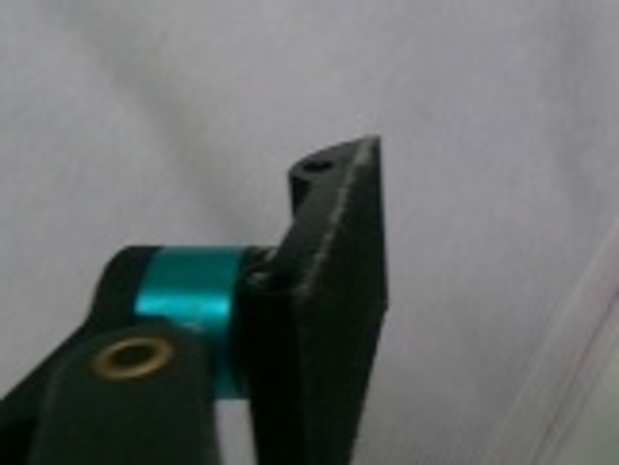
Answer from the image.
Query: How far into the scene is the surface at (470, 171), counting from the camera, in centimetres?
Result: 16.4 centimetres
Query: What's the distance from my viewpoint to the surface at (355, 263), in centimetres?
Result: 8.9 centimetres
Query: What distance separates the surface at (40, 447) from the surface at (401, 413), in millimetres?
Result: 85 millimetres
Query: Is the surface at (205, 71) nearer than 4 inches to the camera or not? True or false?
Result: False
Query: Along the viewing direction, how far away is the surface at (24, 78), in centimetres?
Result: 20.7 centimetres
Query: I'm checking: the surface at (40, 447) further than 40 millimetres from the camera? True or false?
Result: True
